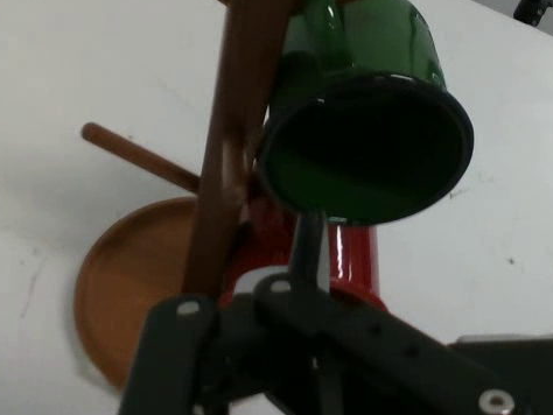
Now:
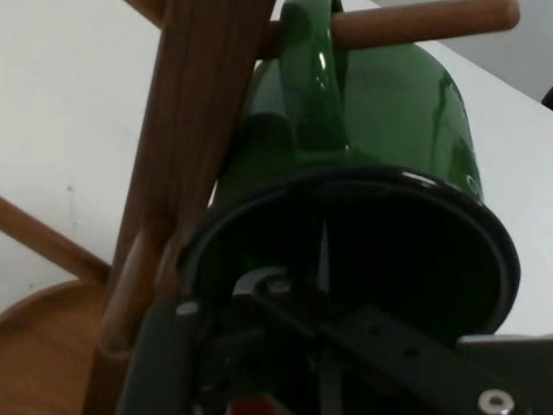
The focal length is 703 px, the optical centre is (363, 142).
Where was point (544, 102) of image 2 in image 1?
[515, 15]
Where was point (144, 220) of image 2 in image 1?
[225, 134]
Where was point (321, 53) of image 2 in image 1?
[329, 6]
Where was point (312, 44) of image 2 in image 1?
[322, 2]
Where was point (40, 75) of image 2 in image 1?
[85, 49]
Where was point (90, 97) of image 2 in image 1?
[129, 62]
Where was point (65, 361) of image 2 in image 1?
[162, 260]
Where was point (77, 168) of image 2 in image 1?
[133, 120]
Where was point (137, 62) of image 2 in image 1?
[160, 28]
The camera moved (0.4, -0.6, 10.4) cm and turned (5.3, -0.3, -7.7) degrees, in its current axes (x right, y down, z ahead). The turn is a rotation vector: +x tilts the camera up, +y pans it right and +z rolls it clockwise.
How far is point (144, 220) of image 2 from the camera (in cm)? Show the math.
Same point in image 1: (225, 134)
Lens distortion: small
With the camera's turn undone = (225, 134) rotated by (-5.3, 0.3, 7.7) degrees = (226, 181)
Shift in x = 226 - 144 = 82 px
Pixels from centre = 226 - 363 = -137 px
Depth = (focal length * move right - pixels from centre * move ahead) / shift = (703 * 0.4 - (-137) * 10.4) / 82 = (281.2 - (-1424.8)) / 82 = 1706 / 82 = 20.8 cm
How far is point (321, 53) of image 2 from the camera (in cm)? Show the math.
Same point in image 1: (329, 6)
Lens distortion: small
With the camera's turn undone = (329, 6) rotated by (-5.3, 0.3, 7.7) degrees = (347, 69)
Shift in x = 347 - 321 = 26 px
Pixels from centre = 347 - 363 = -16 px
Depth = (focal length * move right - pixels from centre * move ahead) / shift = (703 * 0.4 - (-16) * 10.4) / 26 = (281.2 - (-166.4)) / 26 = 447.6 / 26 = 17.2 cm
